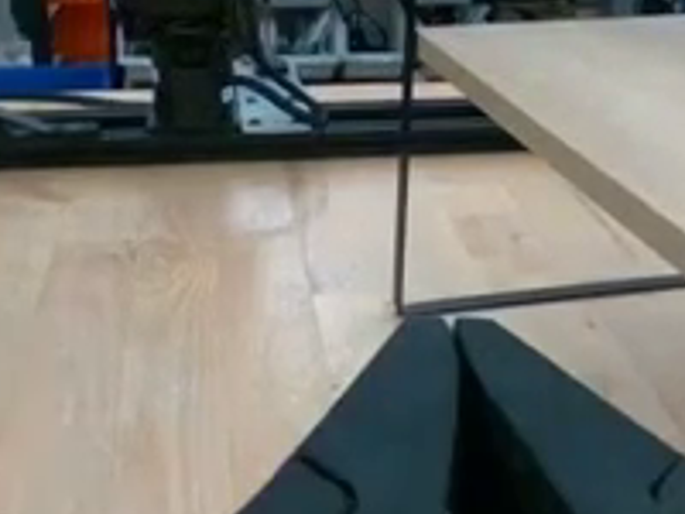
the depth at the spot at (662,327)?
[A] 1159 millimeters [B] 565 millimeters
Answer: B
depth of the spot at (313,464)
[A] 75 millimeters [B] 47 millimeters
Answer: A
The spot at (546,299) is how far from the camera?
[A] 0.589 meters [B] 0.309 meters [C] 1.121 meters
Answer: A
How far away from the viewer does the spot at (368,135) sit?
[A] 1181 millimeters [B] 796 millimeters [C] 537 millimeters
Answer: B
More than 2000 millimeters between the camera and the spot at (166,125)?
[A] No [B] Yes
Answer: A
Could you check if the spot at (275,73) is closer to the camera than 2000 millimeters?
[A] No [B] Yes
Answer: B
